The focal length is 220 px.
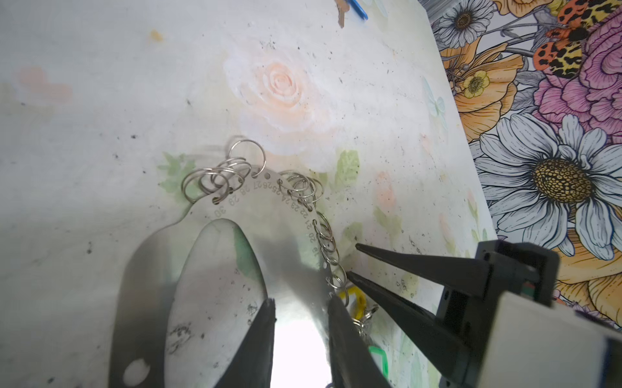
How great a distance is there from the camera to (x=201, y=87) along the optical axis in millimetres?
137

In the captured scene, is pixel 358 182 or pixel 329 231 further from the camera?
pixel 358 182

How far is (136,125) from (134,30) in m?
0.053

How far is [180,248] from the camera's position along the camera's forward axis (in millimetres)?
110

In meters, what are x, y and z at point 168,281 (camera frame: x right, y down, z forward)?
(-0.064, 0.042, 0.104)

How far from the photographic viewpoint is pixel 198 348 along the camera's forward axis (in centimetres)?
10.5

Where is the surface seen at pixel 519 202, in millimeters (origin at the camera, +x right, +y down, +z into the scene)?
(546, 39, 549)

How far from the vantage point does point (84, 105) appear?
0.099 metres

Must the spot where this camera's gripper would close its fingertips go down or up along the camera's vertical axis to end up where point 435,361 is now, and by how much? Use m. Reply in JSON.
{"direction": "down", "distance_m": 0.041}

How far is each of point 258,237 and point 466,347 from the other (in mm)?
129

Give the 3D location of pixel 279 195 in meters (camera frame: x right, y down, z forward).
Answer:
(-0.017, 0.006, 0.154)

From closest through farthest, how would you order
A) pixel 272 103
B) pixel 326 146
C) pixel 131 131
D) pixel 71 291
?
pixel 71 291 < pixel 131 131 < pixel 272 103 < pixel 326 146

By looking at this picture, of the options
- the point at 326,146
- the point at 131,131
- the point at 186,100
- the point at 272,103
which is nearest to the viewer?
the point at 131,131

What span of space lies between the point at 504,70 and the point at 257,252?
74.2 cm

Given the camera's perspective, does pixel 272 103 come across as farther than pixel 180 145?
Yes

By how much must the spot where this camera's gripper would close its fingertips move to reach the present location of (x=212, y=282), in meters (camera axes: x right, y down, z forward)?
(-0.047, -0.003, 0.022)

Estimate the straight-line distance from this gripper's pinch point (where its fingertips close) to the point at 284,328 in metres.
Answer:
0.052

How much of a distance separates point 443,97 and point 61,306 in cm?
63.1

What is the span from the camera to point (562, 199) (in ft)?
1.630

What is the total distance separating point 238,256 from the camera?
0.418ft

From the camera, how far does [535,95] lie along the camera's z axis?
0.511m

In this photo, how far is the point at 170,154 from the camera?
117 millimetres

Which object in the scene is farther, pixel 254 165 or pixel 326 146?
pixel 326 146

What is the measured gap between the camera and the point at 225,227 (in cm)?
12.7

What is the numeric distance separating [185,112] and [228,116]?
1.01 inches

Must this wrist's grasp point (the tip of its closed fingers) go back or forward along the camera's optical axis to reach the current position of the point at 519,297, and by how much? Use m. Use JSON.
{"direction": "back", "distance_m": 0.027}

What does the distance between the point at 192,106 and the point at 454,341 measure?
0.195 meters
